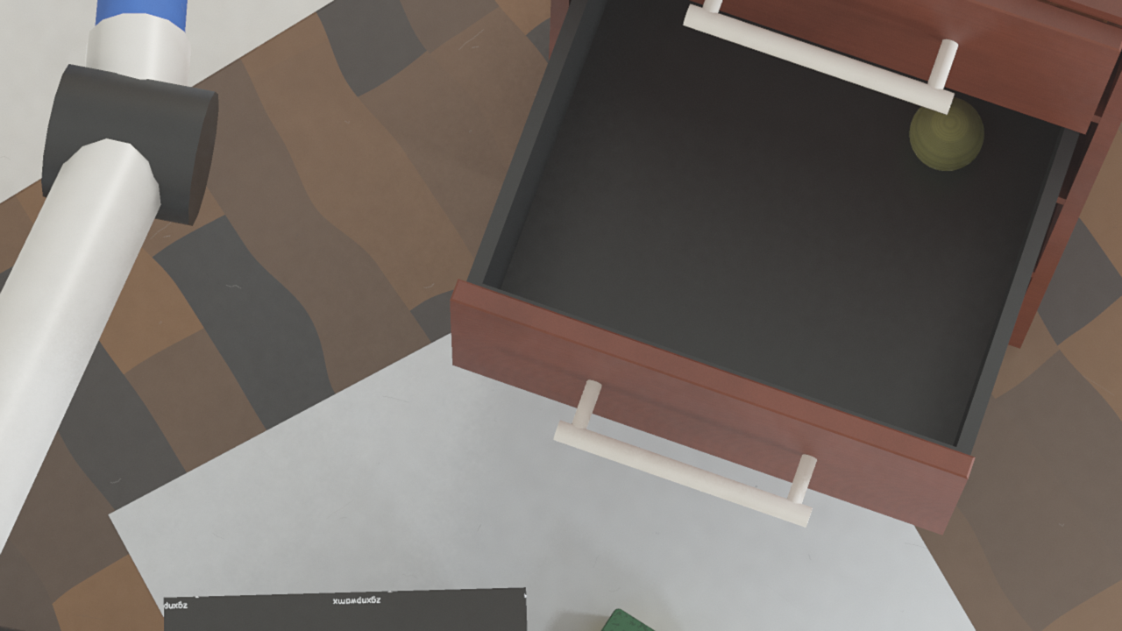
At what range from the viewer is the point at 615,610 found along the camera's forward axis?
8.528 feet

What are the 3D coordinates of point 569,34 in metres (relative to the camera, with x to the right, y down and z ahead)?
(0.004, -0.145, 2.293)

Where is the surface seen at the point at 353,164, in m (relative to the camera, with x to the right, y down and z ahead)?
(-0.126, -0.092, 2.698)

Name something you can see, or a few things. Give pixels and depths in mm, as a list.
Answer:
- ball (947, 136): 2350 mm

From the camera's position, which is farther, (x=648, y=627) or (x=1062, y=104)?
(x=648, y=627)

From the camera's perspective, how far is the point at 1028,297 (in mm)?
2571

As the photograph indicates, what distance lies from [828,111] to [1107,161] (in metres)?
0.365

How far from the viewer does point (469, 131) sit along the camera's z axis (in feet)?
8.873

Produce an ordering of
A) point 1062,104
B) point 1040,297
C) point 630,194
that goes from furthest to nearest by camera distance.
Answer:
point 1040,297
point 630,194
point 1062,104

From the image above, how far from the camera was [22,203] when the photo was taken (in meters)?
2.688

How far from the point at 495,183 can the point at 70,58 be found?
0.775 meters

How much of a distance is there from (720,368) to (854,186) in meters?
0.183

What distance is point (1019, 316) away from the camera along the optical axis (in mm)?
2612

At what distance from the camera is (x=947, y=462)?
7.251 ft

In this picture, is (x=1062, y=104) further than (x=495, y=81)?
No

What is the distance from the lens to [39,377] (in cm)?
231.0

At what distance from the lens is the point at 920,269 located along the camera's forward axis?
2.371 metres

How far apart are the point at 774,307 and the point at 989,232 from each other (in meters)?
0.123
